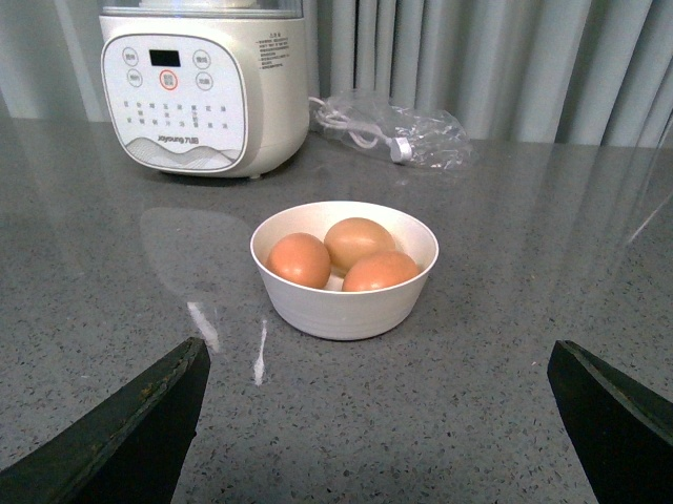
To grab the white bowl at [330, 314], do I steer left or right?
Left

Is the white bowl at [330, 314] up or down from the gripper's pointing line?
Down

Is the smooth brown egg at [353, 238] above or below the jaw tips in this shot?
Above

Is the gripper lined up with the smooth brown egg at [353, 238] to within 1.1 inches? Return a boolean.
False

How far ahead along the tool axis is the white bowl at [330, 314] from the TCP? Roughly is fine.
4 inches

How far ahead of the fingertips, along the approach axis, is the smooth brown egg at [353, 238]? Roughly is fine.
7 inches

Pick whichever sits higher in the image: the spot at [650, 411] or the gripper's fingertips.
The gripper's fingertips

